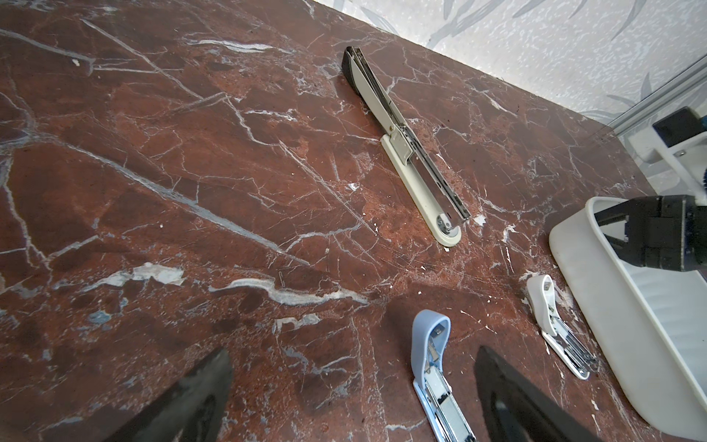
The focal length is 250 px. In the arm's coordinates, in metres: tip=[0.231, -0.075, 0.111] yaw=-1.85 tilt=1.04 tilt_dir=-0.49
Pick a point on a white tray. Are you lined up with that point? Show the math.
White tray: at (644, 307)
Spot straight below the gripper: (301, 371)
Offset right in the image ≈ 0.327 m
Offset up in the image ≈ 0.048 m
Image right, in the arm's axes = (cos(yaw), sin(yaw)) = (cos(-1.85), sin(-1.85)) = (-0.276, -0.961)
Image up, in the arm's axes = (-sin(yaw), cos(yaw)) = (0.961, -0.276)
Move = offset right * image right + offset up * image up = 0.327 * (-0.276, -0.961) + 0.048 * (0.961, -0.276) = (-0.044, -0.327) m
Goal = tip + move = (0.231, -0.075) + (-0.044, -0.327) = (0.187, -0.402) m
Length of the move = sqrt((-0.044)^2 + (-0.327)^2) = 0.330 m
Lined up (within 0.02 m)? 0.330 >= 0.02, so no
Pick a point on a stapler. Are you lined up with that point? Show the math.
Stapler: at (403, 148)
Spot straight below the gripper: (301, 371)
Offset right in the image ≈ 0.099 m
Offset up in the image ≈ 0.218 m
Image right, in the arm's axes = (cos(yaw), sin(yaw)) = (cos(-1.85), sin(-1.85)) = (-0.276, -0.961)
Image up, in the arm's axes = (-sin(yaw), cos(yaw)) = (0.961, -0.276)
Move = offset right * image right + offset up * image up = 0.099 * (-0.276, -0.961) + 0.218 * (0.961, -0.276) = (0.182, -0.155) m
Goal = tip + move = (0.231, -0.075) + (0.182, -0.155) = (0.413, -0.230) m
Length of the move = sqrt(0.182^2 + (-0.155)^2) = 0.239 m
Lined up (within 0.02 m)? 0.239 >= 0.02, so no
